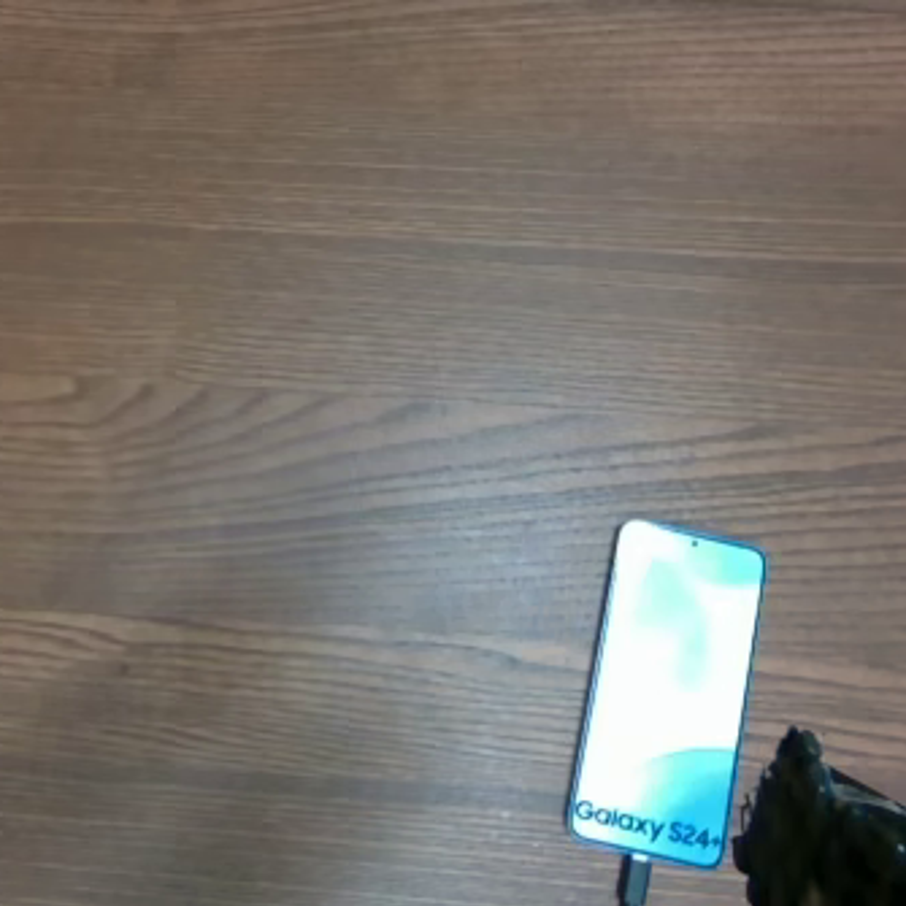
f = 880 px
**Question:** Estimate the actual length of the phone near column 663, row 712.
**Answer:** 0.158 metres

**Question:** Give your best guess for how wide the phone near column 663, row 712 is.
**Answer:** 0.075 metres

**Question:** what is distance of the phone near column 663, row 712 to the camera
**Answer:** 0.429 metres

